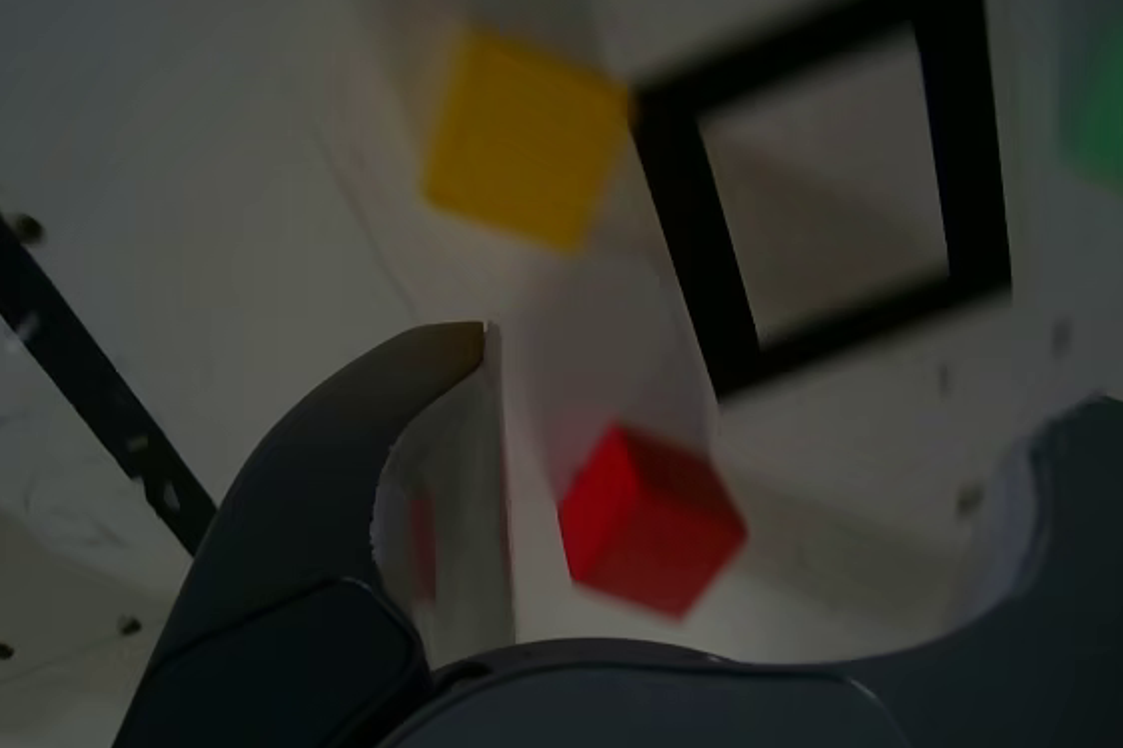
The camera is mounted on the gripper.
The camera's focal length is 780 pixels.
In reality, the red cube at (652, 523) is 5.7 centimetres wide.
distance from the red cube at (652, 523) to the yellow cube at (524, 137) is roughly 12.3 centimetres
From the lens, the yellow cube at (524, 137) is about 17.7 centimetres away.
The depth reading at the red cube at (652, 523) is 24.0 centimetres.
